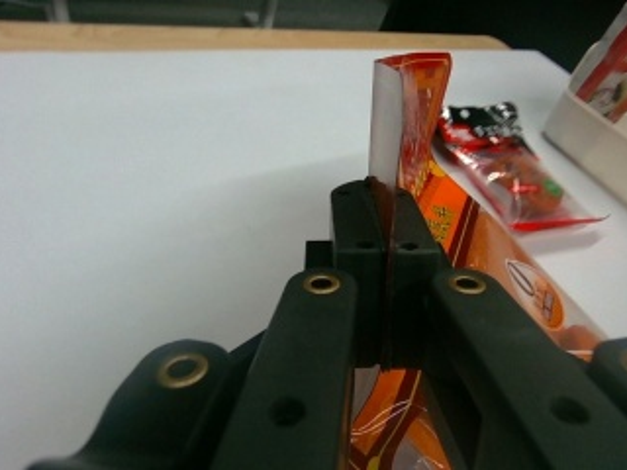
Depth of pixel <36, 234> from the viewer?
approx. 203 millimeters
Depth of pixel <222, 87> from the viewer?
approx. 324 millimeters
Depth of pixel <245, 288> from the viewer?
approx. 212 millimeters
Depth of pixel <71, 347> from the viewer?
approx. 173 millimeters
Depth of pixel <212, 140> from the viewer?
approx. 281 millimeters
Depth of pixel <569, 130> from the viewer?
approx. 392 millimeters
